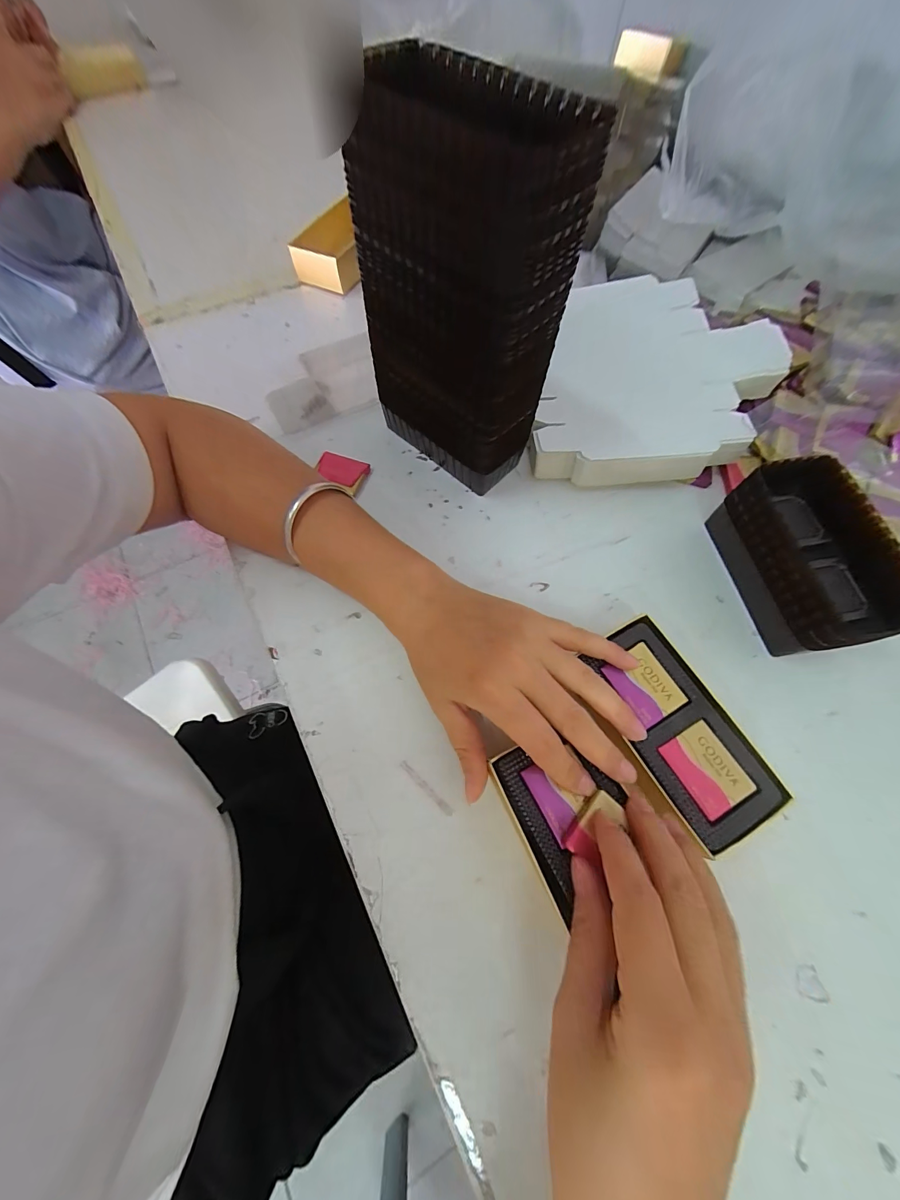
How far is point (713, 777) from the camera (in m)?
0.20
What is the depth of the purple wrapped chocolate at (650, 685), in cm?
21.4
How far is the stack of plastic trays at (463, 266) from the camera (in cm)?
23.2
